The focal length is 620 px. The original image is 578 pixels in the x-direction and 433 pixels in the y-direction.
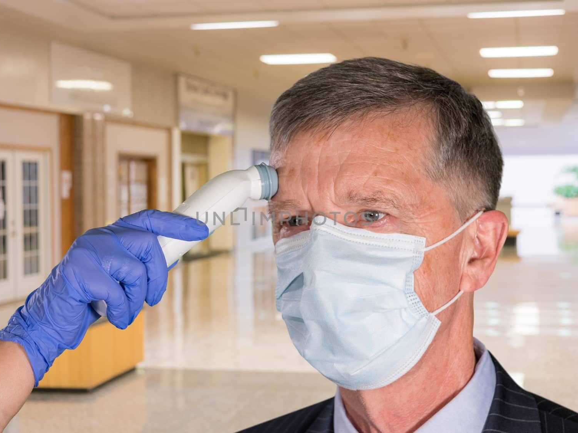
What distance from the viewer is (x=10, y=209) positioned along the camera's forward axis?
9148 millimetres

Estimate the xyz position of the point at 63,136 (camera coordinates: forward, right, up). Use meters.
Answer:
(10.17, -3.70, 1.32)

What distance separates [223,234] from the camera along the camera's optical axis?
15602 mm

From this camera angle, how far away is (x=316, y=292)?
132 cm

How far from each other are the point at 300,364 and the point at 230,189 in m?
4.45

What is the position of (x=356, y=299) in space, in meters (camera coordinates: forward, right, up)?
(1.33, 0.14, -0.18)

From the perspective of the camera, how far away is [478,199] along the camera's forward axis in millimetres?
1439

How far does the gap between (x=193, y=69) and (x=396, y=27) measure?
510 centimetres

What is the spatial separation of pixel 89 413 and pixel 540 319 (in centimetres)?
514

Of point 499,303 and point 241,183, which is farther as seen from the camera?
point 499,303

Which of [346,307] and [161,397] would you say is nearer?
[346,307]

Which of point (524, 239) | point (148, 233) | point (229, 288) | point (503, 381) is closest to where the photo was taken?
point (148, 233)

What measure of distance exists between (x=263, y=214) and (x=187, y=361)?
4099mm

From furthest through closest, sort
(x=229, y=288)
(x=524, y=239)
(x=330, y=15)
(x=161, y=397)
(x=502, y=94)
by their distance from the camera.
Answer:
(x=524, y=239)
(x=502, y=94)
(x=229, y=288)
(x=330, y=15)
(x=161, y=397)

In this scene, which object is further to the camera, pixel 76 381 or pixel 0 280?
pixel 0 280

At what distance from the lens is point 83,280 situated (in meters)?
1.08

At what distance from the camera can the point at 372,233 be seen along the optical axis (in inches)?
53.5

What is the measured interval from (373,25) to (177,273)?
5872mm

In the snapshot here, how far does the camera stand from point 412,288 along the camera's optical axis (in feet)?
4.49

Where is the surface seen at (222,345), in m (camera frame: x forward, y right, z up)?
(6.07, -0.65, -1.27)

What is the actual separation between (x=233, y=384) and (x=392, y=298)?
151 inches

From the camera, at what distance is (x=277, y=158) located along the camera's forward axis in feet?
4.71

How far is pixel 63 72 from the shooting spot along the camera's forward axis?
966cm
